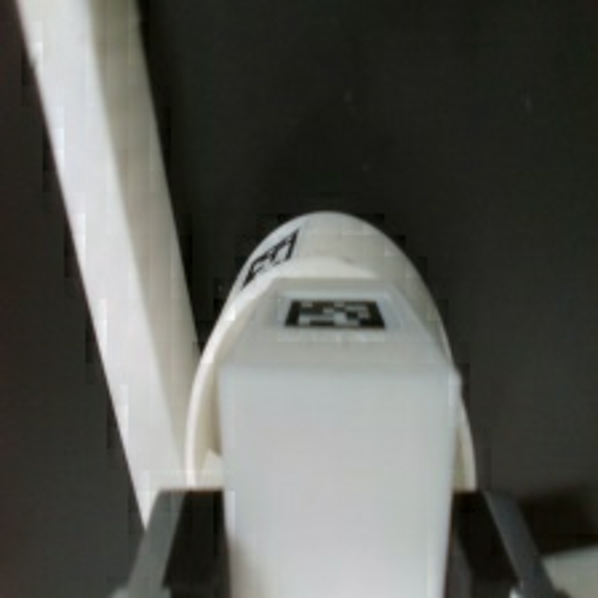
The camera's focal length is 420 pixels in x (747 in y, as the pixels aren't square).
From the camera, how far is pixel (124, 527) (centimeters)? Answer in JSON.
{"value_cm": 20.4}
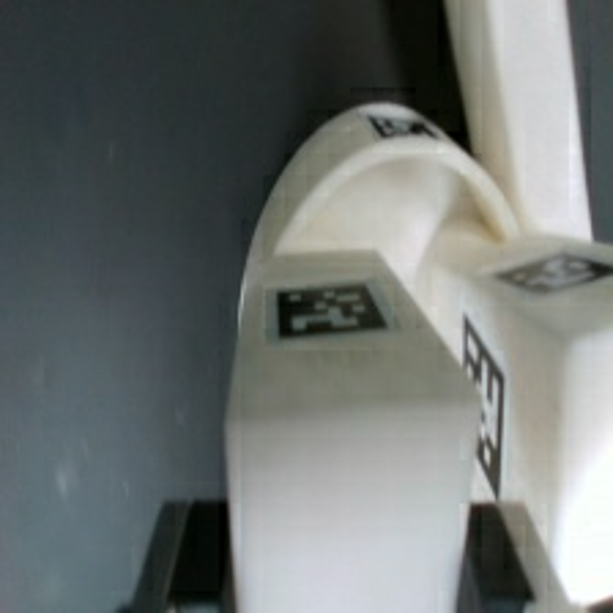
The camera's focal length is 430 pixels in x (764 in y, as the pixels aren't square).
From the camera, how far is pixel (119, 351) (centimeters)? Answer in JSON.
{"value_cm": 15.7}
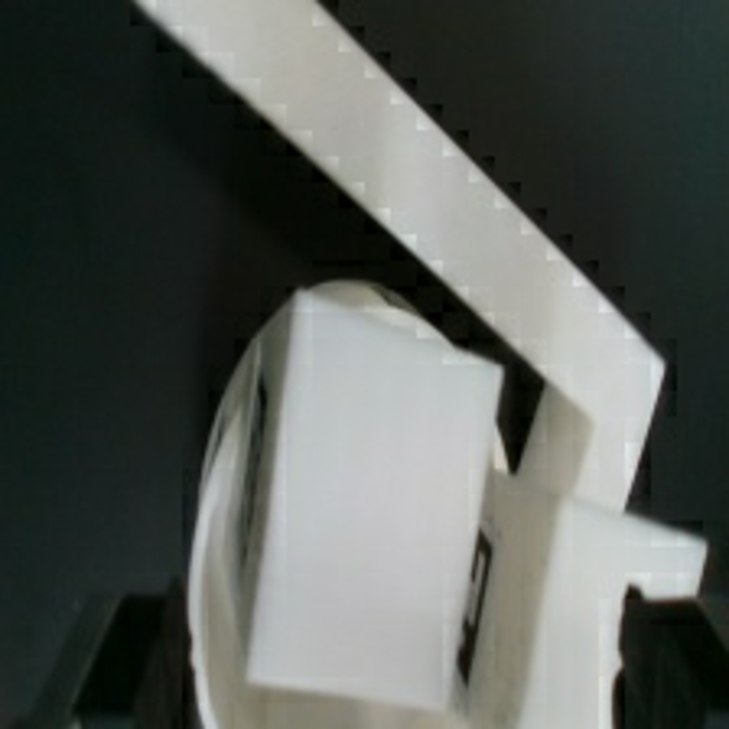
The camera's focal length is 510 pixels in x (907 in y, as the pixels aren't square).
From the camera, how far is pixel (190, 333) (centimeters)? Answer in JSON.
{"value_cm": 16.5}
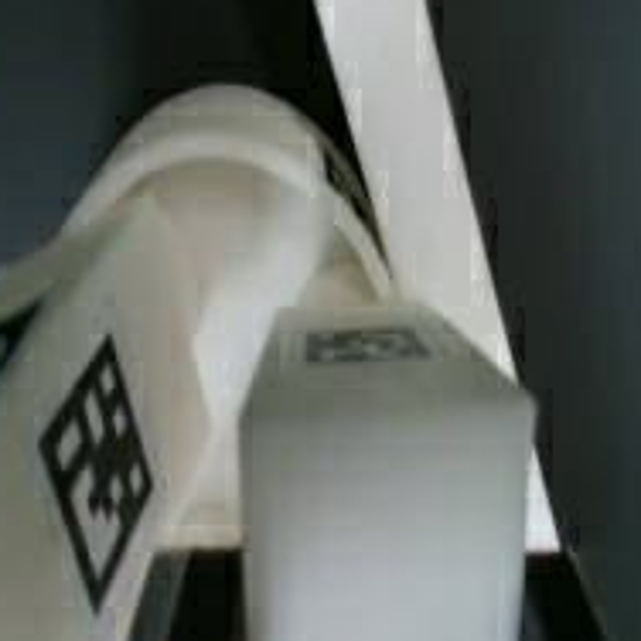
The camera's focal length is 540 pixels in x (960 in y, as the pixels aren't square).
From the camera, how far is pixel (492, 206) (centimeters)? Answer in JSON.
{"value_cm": 15.2}
